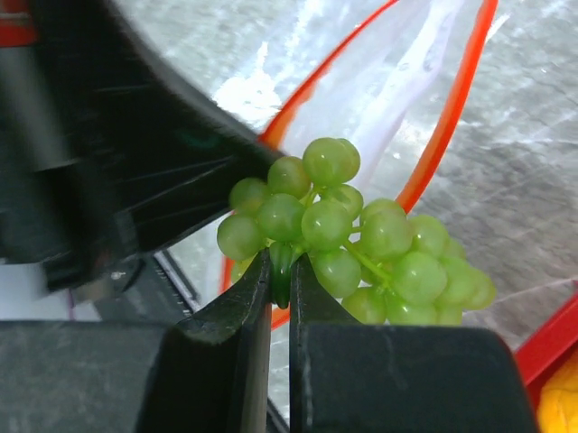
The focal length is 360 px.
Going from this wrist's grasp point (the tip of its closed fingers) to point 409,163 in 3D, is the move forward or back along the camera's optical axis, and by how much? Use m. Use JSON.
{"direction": "forward", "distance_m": 0.154}

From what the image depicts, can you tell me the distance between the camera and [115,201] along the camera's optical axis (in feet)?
0.36

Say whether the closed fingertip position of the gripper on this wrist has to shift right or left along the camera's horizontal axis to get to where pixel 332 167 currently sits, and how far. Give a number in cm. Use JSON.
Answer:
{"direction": "right", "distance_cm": 1.9}

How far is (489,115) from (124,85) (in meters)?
0.27

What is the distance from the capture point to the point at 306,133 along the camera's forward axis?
0.35 meters

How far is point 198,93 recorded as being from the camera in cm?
12.6

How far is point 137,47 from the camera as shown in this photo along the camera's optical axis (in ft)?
0.30

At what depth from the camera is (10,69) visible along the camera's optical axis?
0.236ft

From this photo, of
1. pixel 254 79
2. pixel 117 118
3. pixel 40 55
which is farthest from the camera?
pixel 254 79

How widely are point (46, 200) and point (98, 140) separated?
2.1cm

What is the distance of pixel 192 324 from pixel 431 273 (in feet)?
0.30

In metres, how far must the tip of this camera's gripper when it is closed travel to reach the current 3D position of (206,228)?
0.28

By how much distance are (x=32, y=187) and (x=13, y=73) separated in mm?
28

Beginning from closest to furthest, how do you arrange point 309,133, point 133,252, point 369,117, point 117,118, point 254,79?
point 117,118
point 133,252
point 369,117
point 309,133
point 254,79

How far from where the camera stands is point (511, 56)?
0.893 ft

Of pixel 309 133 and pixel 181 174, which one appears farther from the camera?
pixel 309 133

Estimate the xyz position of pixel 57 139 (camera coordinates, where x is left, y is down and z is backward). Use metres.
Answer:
(0.057, -0.018, -0.084)

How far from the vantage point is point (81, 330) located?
0.03 m

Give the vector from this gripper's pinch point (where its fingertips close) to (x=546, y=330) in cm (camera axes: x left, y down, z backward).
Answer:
(-14.0, 4.4, -3.9)

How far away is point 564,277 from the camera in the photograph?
246 mm

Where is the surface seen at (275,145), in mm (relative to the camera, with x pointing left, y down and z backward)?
(9, -31, -157)

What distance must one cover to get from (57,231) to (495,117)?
29.5 centimetres

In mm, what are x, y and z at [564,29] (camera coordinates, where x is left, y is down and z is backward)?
(-197, -136, -257)

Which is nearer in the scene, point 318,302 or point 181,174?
point 318,302

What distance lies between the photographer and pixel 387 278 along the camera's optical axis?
0.444ft

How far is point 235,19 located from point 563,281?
1.355 ft

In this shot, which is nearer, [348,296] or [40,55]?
[40,55]
